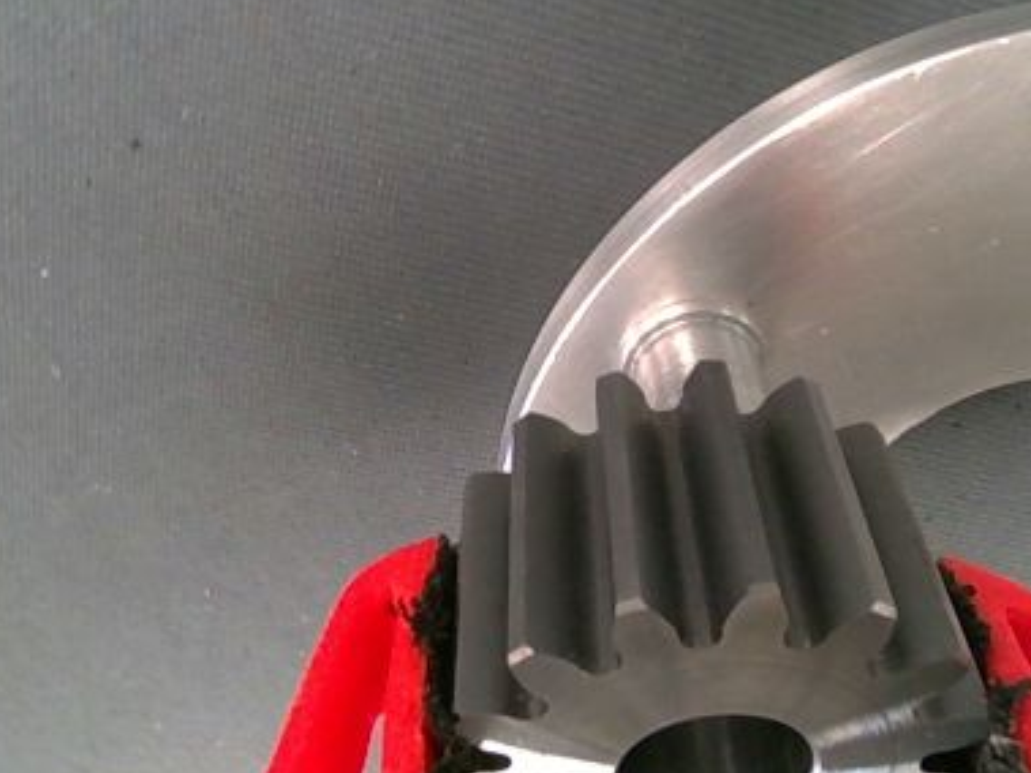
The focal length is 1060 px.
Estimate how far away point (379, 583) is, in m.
0.085
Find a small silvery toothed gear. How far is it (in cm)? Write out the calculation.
Pixel: (716, 676)
Edge pixels: (461, 634), (958, 634)
Size in the image = 958 - 461 = 497 px
Physical size ≈ 3.6 cm
Distance from the camera = focal length * physical size / size in the image = 1060 * 3.6 / 497 = 7.7 cm
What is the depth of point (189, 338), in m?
0.122
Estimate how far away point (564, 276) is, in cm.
12.1
